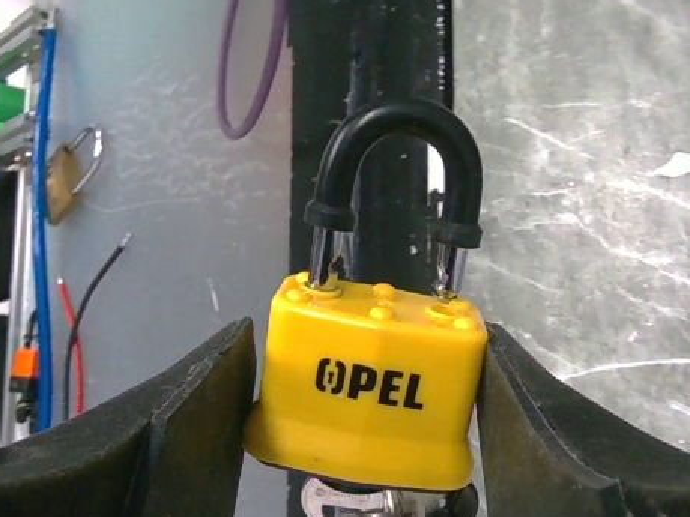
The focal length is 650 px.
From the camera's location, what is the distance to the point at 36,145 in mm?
663

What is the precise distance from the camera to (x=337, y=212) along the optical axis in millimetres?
129

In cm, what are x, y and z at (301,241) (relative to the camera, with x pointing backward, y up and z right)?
(-41.4, 1.1, -2.7)

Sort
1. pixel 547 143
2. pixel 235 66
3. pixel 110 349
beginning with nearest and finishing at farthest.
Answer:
pixel 547 143
pixel 235 66
pixel 110 349

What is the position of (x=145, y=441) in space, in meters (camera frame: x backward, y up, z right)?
(-0.086, -0.024, -0.026)

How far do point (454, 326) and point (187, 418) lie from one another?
0.054 m

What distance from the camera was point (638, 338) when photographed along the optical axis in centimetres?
26.9

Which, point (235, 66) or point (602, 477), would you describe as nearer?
point (602, 477)

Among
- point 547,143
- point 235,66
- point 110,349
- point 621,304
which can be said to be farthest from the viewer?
point 110,349

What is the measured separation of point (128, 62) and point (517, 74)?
40.3cm

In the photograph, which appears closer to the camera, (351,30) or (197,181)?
(351,30)

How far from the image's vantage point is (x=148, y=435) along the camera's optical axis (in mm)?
87

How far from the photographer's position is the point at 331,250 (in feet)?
0.436

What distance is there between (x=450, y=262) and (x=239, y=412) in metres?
0.053

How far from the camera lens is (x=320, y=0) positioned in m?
0.425

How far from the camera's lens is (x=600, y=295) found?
0.282m

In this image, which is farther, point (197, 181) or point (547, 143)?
point (197, 181)

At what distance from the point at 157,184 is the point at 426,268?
28.5 centimetres

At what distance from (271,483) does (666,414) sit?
0.814 feet

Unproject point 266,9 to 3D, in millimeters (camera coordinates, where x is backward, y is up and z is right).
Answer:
(-465, 176, -55)

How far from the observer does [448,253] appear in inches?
5.31

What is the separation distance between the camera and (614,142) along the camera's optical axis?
0.284 meters

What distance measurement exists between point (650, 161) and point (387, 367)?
202 mm
